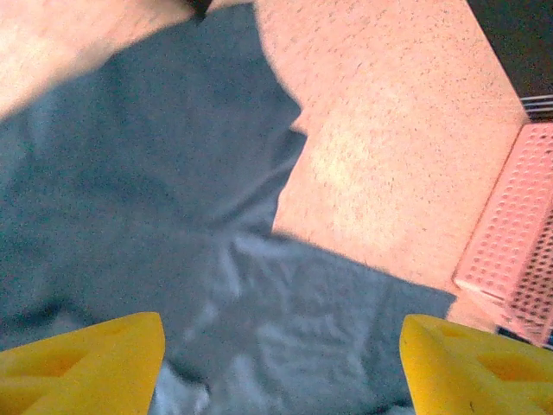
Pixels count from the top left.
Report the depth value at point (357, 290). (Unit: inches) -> It's 15.7 in away.
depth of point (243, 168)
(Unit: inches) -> The camera is 11.2 in from point (243, 168).
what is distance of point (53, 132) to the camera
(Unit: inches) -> It's 8.0 in away.
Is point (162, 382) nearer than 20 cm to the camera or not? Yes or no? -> No
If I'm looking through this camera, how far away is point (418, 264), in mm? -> It's roughly 469 mm from the lens.
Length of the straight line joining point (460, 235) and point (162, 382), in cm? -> 46.9 cm
